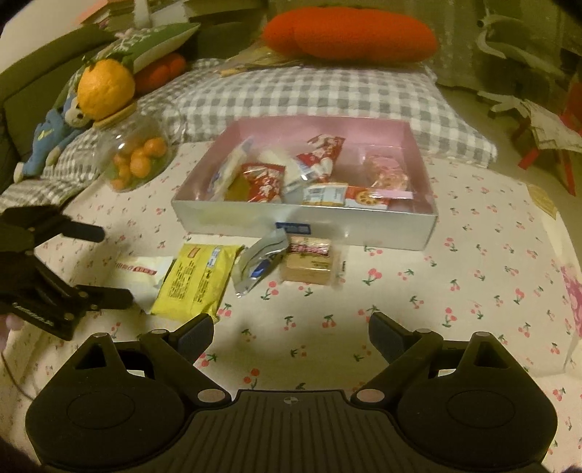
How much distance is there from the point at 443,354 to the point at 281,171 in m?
0.24

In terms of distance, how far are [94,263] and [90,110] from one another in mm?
226

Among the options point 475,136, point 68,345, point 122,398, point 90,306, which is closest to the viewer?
point 122,398

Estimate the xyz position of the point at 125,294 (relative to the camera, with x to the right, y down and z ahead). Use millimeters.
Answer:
(-132, 34, 185)

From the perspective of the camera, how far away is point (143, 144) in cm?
36.6

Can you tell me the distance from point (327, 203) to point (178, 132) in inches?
12.83

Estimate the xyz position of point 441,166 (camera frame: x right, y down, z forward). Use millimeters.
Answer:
(203, -115, 316)

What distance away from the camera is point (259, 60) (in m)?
0.47

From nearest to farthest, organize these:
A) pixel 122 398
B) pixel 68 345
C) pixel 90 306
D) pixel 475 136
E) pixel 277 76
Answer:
pixel 122 398
pixel 90 306
pixel 68 345
pixel 475 136
pixel 277 76

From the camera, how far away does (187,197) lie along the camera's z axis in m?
0.27

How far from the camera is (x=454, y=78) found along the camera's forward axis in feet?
4.40

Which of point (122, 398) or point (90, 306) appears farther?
point (90, 306)

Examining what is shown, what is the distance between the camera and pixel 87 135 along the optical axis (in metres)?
0.43

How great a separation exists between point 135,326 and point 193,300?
7.4cm

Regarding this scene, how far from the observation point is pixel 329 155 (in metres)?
0.30

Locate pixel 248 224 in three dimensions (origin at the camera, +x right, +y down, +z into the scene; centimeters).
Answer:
(-4.0, -2.5, 25.2)

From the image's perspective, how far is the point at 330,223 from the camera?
23.1 cm

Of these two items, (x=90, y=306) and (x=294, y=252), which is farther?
(x=294, y=252)

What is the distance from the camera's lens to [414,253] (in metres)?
0.23

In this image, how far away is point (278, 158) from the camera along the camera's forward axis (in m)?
0.31

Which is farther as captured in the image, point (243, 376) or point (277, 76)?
point (277, 76)

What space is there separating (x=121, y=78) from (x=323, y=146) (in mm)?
311

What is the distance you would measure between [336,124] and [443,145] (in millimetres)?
158
